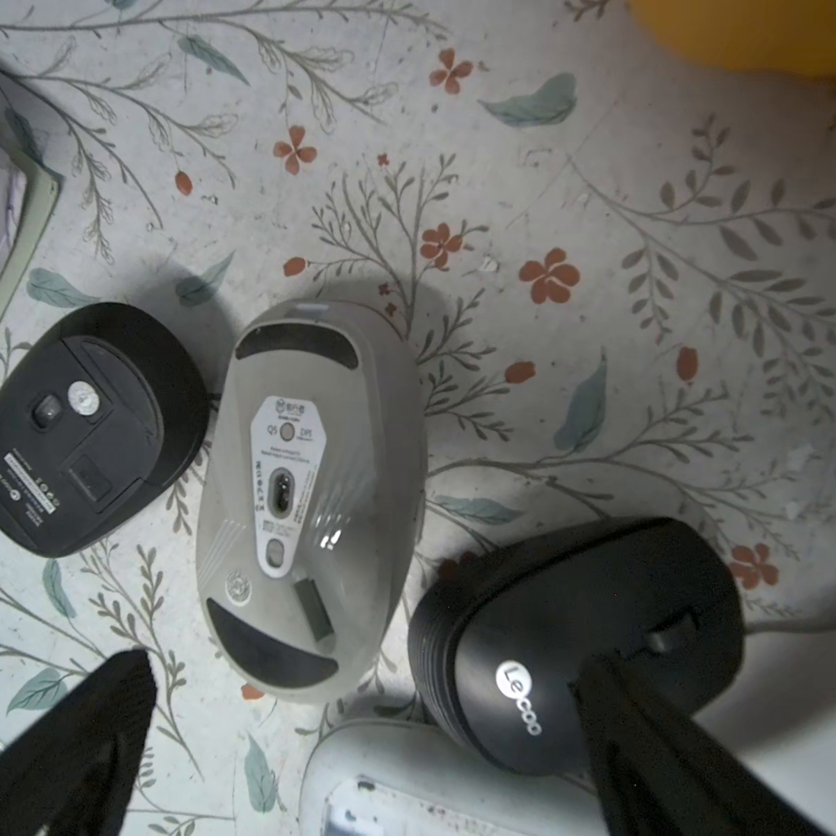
[request] Tell me how much farther the gripper must advance to line up with the black mouse at [623, 587].
[reply] 3.5 cm
[request] In this picture, the black mouse at [623, 587] is left of the gripper or right?
[reply] right
